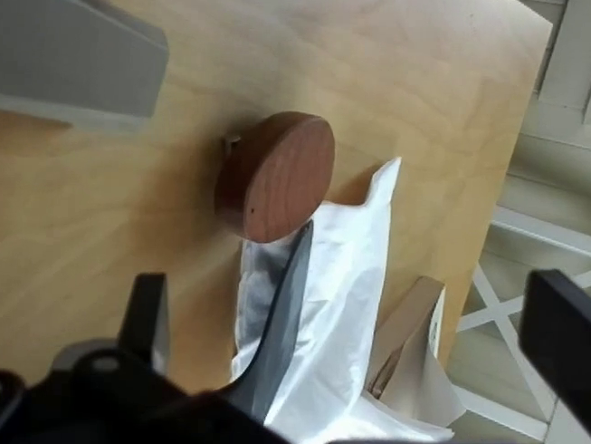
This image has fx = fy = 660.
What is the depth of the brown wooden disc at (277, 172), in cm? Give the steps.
Physical span: about 6.0 cm
Edges: (242, 235), (311, 115)
Apparent span = sqrt((311 - 242)^2 + (235 - 115)^2) = 138 px
Distance from the camera = focal length * physical span / apparent span = 660 * 6.0 / 138 = 28.7 cm
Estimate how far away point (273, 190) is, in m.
0.279
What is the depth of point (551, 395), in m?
1.152
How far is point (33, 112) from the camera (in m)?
0.148
